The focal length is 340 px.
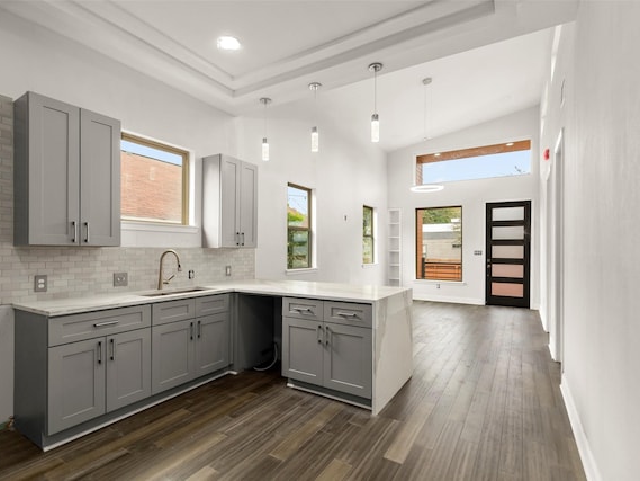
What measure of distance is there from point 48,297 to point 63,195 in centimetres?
83

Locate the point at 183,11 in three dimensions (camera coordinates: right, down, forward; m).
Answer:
(-1.07, -1.80, 2.69)

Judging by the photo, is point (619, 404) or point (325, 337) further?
point (325, 337)

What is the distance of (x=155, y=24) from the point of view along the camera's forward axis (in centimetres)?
283

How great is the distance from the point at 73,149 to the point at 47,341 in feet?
4.58

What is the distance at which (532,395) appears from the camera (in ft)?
9.91

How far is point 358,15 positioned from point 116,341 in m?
3.15

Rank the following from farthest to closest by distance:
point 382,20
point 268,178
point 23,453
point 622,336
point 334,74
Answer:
1. point 268,178
2. point 334,74
3. point 382,20
4. point 23,453
5. point 622,336

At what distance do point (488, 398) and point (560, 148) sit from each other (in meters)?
2.57

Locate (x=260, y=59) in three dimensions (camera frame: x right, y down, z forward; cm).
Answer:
(-59, -178, 336)

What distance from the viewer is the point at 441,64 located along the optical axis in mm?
4955

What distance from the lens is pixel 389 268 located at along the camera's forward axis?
8.89 m

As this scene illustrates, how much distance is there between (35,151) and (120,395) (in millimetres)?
1849

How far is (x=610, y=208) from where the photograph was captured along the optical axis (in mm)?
1629

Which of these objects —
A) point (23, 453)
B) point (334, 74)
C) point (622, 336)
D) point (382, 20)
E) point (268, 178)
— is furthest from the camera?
point (268, 178)

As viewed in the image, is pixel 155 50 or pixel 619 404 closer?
pixel 619 404

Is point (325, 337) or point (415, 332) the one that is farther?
point (415, 332)

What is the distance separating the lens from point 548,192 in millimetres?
5281

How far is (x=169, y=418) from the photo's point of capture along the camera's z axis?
2.59 meters

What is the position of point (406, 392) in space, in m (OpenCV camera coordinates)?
(0.78, 1.37, 3.09)

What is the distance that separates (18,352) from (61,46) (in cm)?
240

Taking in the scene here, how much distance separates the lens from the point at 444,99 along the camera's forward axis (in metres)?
6.18

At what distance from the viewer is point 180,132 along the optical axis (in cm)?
375
